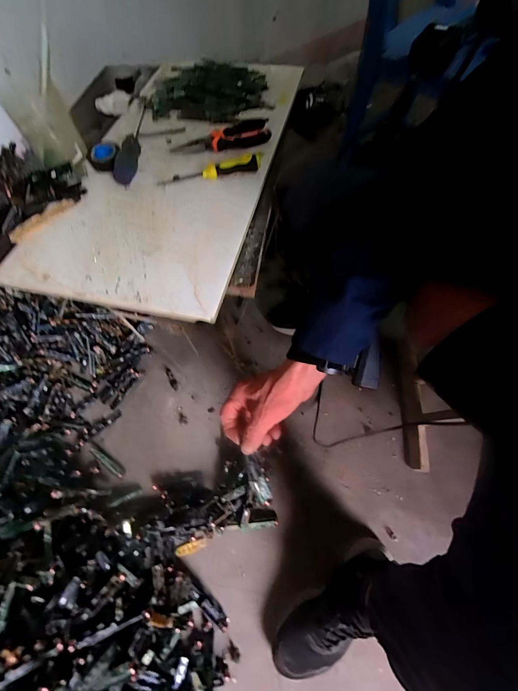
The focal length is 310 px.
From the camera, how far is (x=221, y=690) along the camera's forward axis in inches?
20.35

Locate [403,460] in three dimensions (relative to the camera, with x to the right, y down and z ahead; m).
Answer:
(0.311, 0.243, 0.658)

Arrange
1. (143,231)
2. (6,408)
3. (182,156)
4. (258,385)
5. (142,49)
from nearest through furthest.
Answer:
(258,385), (143,231), (182,156), (6,408), (142,49)

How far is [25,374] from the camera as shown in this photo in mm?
760

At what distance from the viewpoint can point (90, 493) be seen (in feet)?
2.090

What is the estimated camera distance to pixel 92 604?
52.1 cm

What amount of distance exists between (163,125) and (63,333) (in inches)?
21.81

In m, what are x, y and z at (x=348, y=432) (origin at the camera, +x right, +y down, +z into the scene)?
(0.202, 0.194, 0.693)

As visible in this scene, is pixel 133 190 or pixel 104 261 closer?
pixel 104 261

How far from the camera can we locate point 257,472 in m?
0.399

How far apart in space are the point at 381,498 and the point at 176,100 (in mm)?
832

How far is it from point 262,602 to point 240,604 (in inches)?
1.63

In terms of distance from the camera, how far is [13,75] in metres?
0.958

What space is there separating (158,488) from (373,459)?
1.527 feet

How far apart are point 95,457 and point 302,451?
45.8 centimetres

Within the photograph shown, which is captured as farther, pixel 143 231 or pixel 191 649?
pixel 191 649

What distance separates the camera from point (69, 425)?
28.30 inches

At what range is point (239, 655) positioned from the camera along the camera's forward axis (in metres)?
0.540

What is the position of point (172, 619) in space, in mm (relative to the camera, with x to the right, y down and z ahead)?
(-149, 470, 546)

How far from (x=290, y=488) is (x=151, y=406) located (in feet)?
1.224

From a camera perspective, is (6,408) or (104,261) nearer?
(104,261)

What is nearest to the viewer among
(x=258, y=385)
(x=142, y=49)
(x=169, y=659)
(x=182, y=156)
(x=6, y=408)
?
(x=258, y=385)

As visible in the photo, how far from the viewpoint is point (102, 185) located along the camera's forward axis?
1.459 ft
